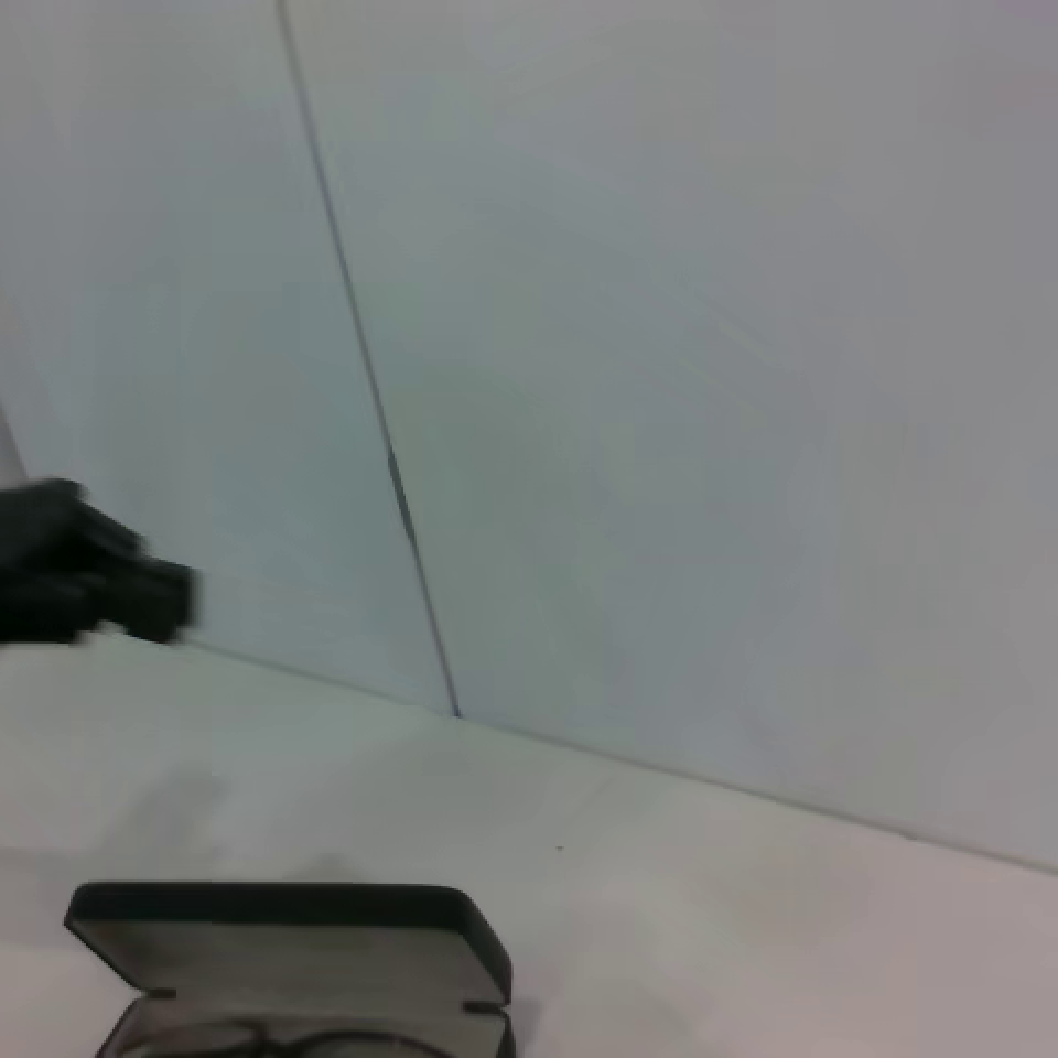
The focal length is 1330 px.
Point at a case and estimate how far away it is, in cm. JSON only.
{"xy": [287, 926], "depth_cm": 46.4}
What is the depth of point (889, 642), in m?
0.52
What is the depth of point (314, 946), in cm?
47.4
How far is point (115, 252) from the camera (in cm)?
78.2
